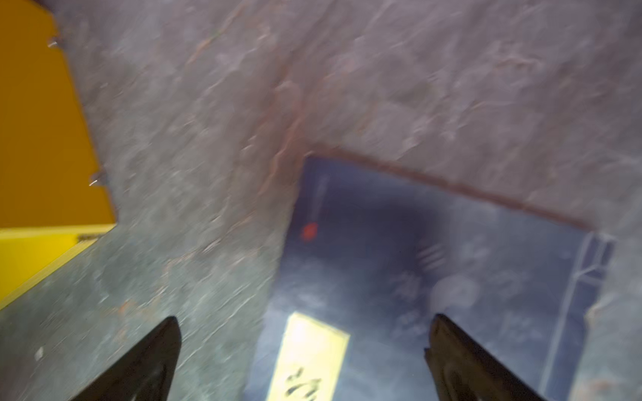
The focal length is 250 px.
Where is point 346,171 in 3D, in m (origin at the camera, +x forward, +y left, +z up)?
(0.135, -0.013, 0.014)

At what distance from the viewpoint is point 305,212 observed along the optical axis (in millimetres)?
137

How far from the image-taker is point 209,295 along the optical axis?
0.16 meters

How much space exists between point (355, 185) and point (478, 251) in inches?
2.44

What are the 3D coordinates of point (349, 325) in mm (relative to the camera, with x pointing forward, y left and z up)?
(129, -13, -57)

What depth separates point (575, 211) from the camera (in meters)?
0.12

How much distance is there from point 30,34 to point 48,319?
0.21 m

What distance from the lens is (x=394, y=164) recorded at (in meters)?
0.14

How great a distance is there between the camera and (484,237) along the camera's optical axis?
12.4cm

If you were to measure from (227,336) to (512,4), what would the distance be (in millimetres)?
228

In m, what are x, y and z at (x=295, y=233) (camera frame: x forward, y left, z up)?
(0.137, 0.014, -0.016)

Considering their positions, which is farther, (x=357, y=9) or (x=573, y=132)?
(x=357, y=9)

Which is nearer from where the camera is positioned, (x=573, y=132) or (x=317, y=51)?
(x=573, y=132)

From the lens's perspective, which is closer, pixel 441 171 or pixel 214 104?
pixel 441 171

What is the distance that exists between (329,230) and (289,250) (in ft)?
0.08

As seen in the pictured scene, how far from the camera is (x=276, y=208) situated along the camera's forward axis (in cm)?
15.1

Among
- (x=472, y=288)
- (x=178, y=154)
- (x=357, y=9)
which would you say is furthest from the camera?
(x=178, y=154)

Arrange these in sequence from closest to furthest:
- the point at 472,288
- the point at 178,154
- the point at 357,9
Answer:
1. the point at 472,288
2. the point at 357,9
3. the point at 178,154

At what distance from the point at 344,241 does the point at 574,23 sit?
0.14 metres

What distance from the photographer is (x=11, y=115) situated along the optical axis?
0.14 meters

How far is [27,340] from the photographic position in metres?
0.19

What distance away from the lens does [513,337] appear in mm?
117

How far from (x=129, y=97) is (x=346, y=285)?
20.1 cm
